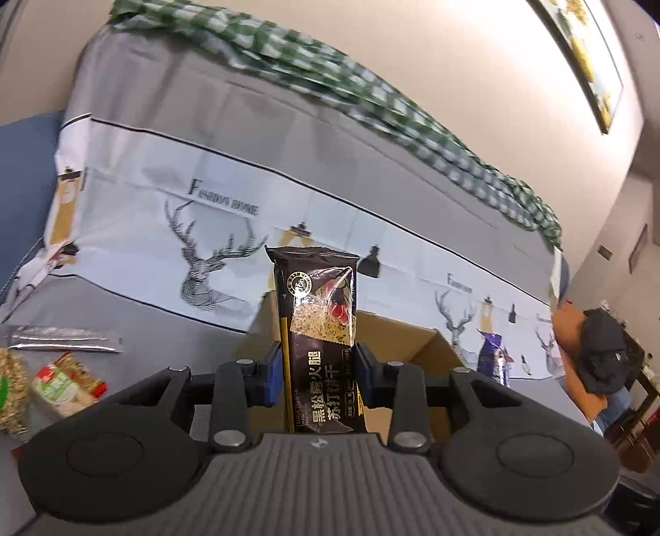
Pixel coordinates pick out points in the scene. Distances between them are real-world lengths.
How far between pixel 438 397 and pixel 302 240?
0.501 meters

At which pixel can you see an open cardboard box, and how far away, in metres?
(417, 342), 0.449 metres

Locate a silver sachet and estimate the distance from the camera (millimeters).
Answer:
(62,338), 240 millimeters

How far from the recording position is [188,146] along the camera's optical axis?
17.82 inches

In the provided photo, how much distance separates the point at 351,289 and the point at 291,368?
4.9cm

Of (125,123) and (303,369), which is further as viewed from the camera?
(125,123)

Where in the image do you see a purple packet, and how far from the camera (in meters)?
(491,359), 0.183 meters

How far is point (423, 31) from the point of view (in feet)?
2.016

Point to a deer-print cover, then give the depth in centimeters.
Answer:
(215, 256), 51.7 centimeters

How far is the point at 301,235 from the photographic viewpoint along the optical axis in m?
0.571

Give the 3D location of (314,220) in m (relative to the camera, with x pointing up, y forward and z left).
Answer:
(0.104, 0.576, 0.013)

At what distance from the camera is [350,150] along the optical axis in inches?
22.32

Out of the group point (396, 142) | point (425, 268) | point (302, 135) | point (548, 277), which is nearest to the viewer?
point (302, 135)

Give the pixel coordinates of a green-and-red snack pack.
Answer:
[62, 388]

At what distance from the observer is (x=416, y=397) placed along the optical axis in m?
0.077

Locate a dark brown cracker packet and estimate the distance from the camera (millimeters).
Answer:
(318, 322), 145 millimeters

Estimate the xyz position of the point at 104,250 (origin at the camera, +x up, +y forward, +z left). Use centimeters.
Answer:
(4.0, 40.7, 35.4)

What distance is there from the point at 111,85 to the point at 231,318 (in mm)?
449

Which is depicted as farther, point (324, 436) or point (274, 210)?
point (274, 210)

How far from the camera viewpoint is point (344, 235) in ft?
1.993

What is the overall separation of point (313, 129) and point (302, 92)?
0.249ft

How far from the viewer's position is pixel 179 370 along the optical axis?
0.285ft

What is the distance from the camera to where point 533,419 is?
58 mm
